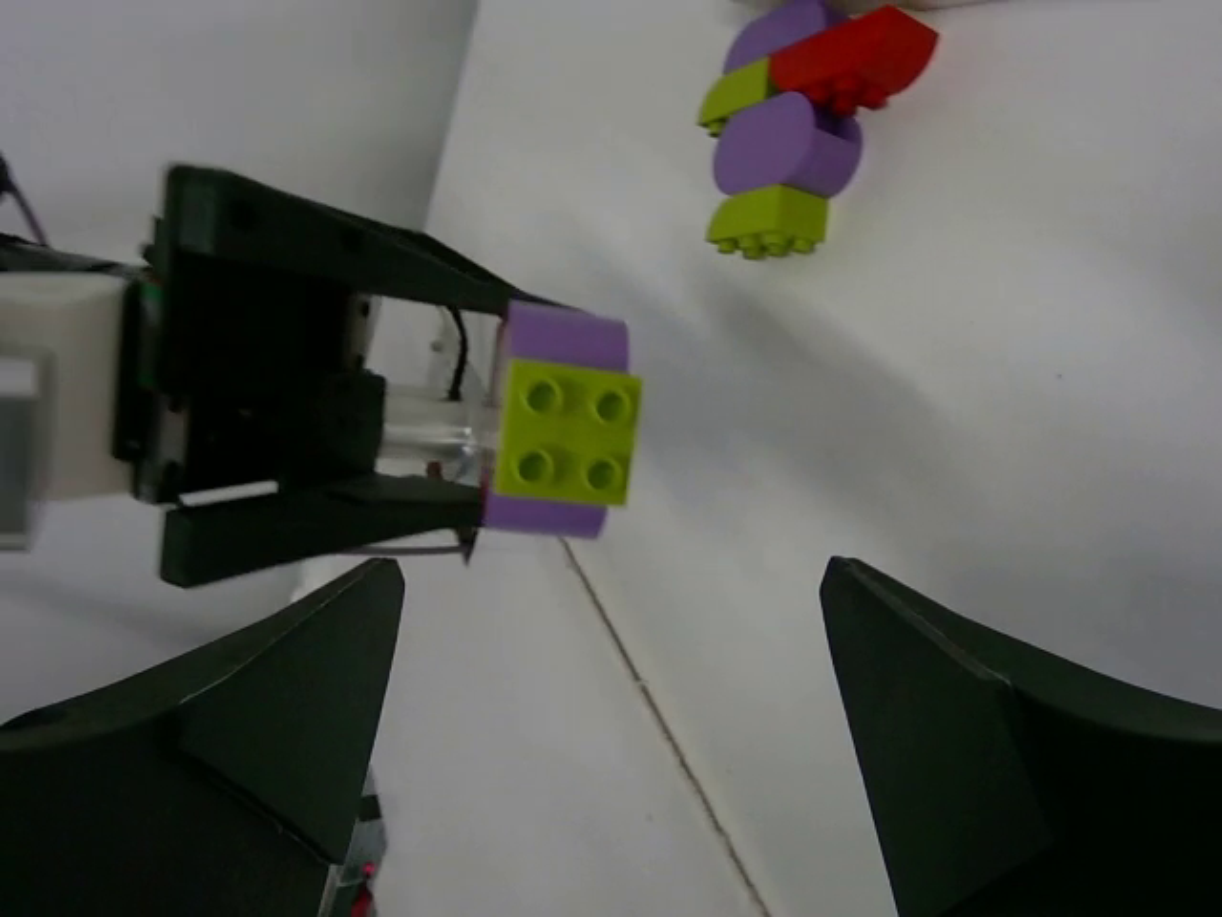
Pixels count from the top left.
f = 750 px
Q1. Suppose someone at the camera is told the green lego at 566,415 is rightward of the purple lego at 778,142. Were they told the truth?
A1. no

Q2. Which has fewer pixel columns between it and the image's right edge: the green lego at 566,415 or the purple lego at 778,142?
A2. the purple lego

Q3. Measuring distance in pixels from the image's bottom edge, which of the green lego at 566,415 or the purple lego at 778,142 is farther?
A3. the purple lego

